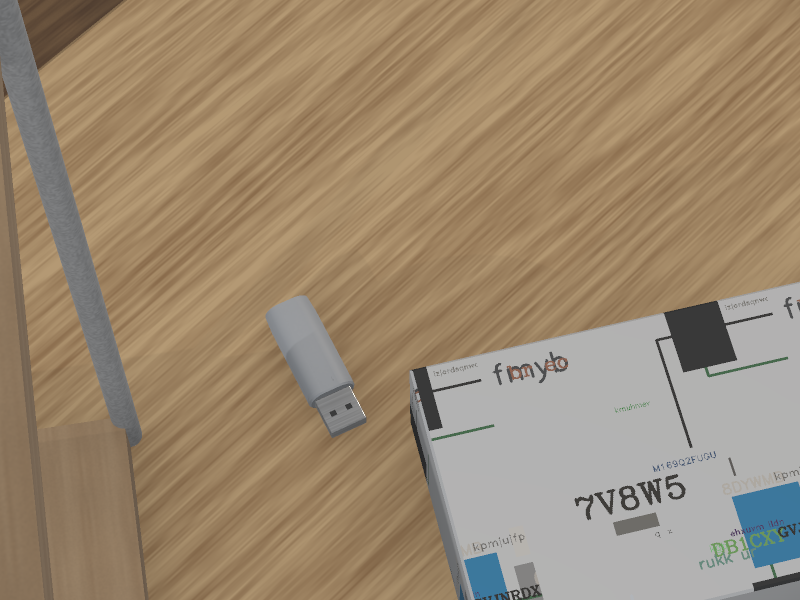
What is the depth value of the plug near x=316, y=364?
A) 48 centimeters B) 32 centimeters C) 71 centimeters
C
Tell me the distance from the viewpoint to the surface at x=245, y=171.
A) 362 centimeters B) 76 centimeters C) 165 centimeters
B
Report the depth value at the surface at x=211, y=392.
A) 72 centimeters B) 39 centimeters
A
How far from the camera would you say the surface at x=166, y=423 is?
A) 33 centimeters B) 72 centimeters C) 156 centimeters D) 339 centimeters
B
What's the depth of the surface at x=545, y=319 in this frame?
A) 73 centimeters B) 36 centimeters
A
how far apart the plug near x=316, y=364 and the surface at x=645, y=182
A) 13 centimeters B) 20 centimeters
A
